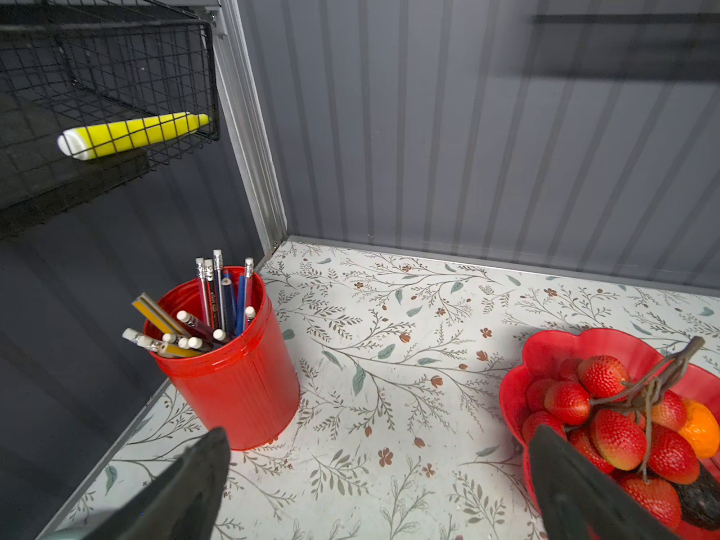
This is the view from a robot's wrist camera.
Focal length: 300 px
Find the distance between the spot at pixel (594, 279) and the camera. Close to 494 millimeters.
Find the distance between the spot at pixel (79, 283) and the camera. Close to 340 millimeters.
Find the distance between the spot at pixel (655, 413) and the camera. Close to 260 millimeters.
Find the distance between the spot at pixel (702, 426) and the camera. Close to 264 millimeters.
